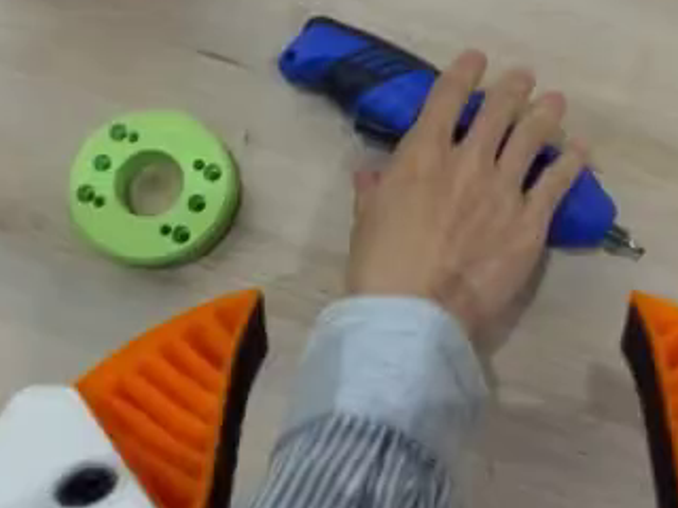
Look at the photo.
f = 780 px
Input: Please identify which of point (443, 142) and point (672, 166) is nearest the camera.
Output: point (443, 142)
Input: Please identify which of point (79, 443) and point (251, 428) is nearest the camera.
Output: point (79, 443)
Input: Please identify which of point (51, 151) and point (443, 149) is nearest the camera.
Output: point (443, 149)
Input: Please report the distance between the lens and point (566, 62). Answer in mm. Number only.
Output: 439
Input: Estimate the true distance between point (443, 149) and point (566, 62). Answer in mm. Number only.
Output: 127
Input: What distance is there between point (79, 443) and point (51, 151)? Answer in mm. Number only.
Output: 360
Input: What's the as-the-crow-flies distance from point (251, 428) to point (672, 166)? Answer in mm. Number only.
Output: 284
